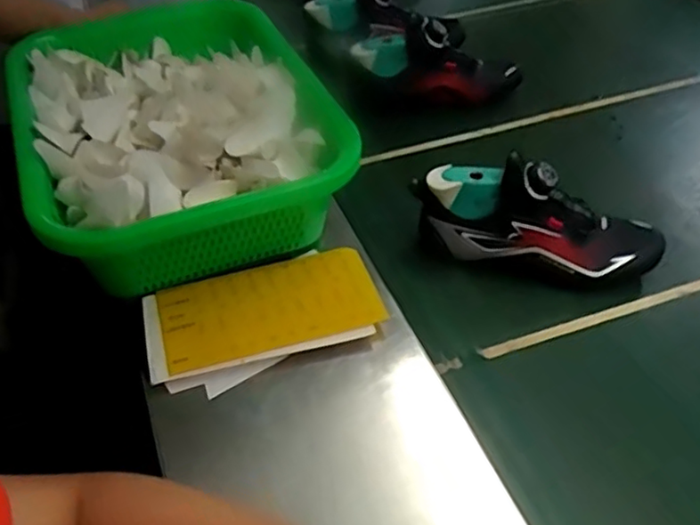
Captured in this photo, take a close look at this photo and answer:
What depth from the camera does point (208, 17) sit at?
29.22 inches

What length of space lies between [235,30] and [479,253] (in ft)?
1.30

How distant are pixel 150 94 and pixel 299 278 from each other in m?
0.24

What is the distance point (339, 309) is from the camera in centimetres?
55.7

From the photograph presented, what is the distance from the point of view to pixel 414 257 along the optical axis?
685 mm

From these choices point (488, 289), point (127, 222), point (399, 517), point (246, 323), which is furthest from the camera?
point (488, 289)

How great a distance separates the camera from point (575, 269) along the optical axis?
637 millimetres

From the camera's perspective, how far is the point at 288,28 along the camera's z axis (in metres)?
1.35

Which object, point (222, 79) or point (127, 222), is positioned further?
point (222, 79)

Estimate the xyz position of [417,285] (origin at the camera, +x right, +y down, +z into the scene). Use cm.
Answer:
(7.3, 2.5, 69.4)

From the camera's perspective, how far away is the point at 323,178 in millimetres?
533

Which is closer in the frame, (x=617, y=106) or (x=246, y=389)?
(x=246, y=389)

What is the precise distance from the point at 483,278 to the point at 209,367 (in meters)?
0.30

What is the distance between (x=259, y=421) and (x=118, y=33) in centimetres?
49.5

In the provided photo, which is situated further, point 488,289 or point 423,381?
point 488,289

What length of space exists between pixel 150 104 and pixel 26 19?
29.0 cm

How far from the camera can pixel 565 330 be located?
0.61m

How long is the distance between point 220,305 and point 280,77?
0.818 ft

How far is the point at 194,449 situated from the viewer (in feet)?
1.61

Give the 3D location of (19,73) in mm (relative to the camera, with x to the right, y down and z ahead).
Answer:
(-343, -196, 642)

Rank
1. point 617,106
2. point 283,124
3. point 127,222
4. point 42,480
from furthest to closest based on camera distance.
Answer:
point 617,106
point 283,124
point 127,222
point 42,480

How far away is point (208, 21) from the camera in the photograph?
0.75 meters

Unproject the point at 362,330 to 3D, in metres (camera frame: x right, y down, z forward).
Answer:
(0.010, 0.060, 0.552)
